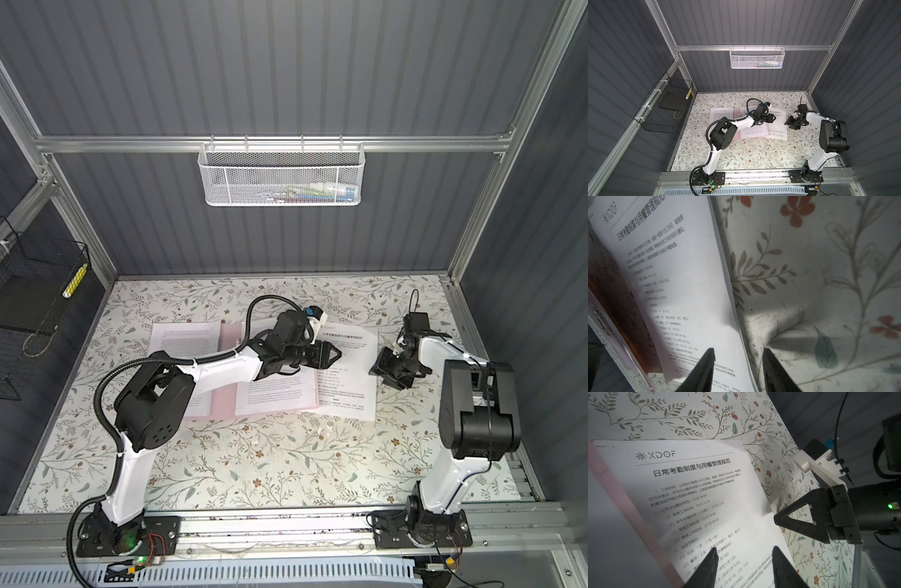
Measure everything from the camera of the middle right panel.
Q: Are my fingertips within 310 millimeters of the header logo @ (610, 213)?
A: yes
